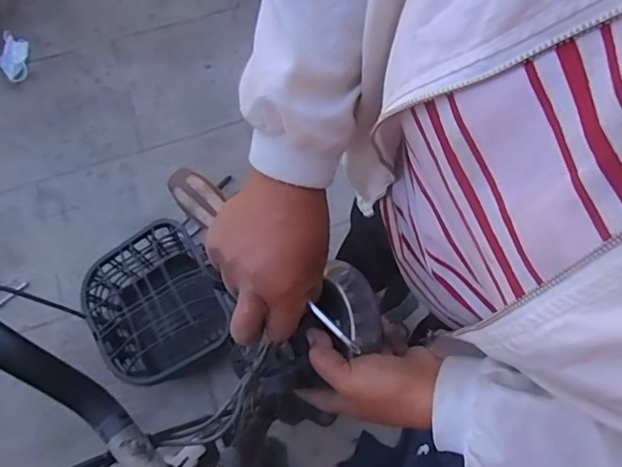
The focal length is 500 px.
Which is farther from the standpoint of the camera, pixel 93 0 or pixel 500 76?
pixel 93 0

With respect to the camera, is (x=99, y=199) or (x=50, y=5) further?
(x=50, y=5)

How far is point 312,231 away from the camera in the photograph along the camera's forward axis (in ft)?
1.155

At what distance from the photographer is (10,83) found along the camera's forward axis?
1.590m

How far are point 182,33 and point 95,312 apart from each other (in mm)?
936

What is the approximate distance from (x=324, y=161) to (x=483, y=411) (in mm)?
196

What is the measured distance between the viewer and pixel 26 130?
1537mm

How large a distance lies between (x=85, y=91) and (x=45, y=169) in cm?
27.1

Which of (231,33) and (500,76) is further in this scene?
(231,33)

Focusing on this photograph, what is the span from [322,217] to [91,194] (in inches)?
50.08

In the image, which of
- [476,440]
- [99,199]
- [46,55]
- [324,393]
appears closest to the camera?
[476,440]

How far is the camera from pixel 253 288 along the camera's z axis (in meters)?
0.342

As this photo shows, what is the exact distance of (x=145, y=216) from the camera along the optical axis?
142.4 cm

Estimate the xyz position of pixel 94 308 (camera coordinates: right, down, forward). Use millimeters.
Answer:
(-488, 171, 1177)

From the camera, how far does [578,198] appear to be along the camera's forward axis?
19.3 centimetres

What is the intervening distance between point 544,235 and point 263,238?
0.627ft

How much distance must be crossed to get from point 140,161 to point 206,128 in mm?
212

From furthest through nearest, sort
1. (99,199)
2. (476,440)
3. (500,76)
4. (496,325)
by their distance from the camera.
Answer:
(99,199), (476,440), (496,325), (500,76)

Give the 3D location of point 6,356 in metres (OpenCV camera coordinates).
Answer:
(-0.198, 0.081, 0.344)

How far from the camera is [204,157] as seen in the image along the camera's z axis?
58.54 inches

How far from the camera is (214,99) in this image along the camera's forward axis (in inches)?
60.10

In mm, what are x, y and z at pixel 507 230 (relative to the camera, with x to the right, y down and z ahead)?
(89, -1, 223)

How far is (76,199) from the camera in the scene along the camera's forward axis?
4.773ft
